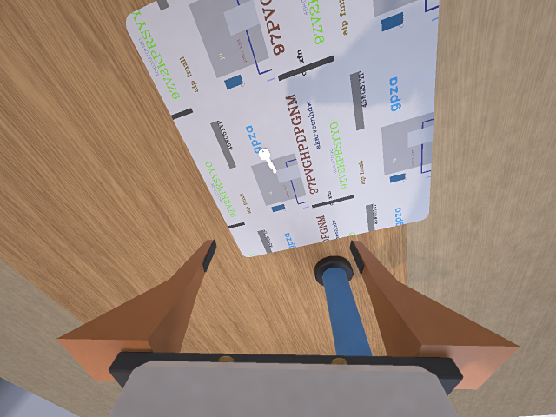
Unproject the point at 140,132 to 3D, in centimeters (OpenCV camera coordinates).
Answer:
(-24.2, -13.3, 36.6)

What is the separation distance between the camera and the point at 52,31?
0.985 ft

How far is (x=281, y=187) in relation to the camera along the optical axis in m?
0.407

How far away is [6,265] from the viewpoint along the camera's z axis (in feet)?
5.547

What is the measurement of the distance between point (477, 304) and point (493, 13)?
1966mm

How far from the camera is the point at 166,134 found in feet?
1.200

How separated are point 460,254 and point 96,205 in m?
1.986

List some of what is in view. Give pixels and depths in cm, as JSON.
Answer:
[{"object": "key", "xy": [267, 156], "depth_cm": 37.5}]

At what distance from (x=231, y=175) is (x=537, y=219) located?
76.60 inches

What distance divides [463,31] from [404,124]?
3.254 feet

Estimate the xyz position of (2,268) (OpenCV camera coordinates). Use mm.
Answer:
(-2268, 496, 1713)

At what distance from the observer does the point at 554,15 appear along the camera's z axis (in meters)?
0.843

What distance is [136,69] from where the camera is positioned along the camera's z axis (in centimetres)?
32.0

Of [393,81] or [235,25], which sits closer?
[235,25]

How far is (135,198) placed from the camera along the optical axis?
0.432m

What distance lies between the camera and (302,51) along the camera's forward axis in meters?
0.301

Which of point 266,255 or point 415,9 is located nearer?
point 415,9

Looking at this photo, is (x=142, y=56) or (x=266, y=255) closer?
(x=142, y=56)
